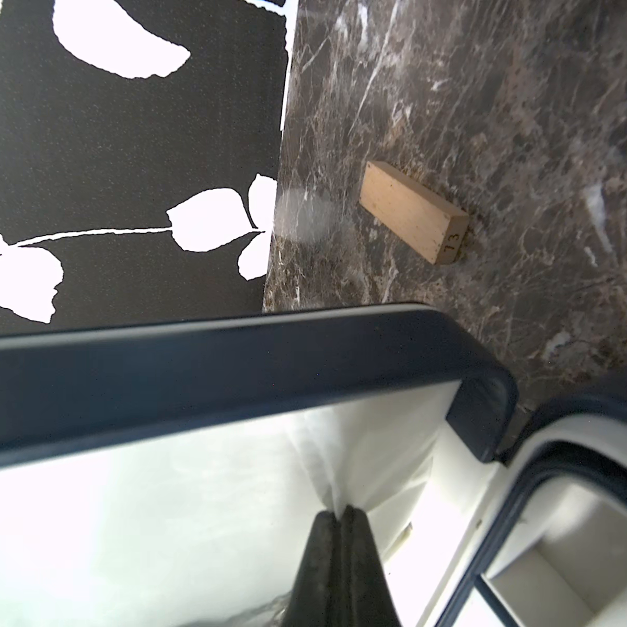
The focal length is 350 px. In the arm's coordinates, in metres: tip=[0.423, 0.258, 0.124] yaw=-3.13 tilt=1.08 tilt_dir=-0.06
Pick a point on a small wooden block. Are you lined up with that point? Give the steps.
Small wooden block: at (426, 220)
Where the gripper would land if lowered vertically: (459, 462)
Gap right in the picture ≈ -0.078 m
Gap up in the picture ≈ 0.060 m
Picture right, in the arm's axes = (cos(yaw), sin(yaw)) = (cos(-3.13), sin(-3.13)) = (-1.000, -0.012)
Picture up, in the arm's axes = (-sin(yaw), cos(yaw)) = (0.012, -1.000)
Move = gap right * picture right + gap up * picture up = -0.078 * (-1.000, -0.012) + 0.060 * (0.012, -1.000) = (0.079, -0.059) m
Goal = tip + move = (0.423, 0.258) + (0.079, -0.059) = (0.502, 0.199) m
Length of the move = sqrt(0.079^2 + (-0.059)^2) = 0.099 m
Lined up (within 0.02 m)? 0.099 >= 0.02, so no
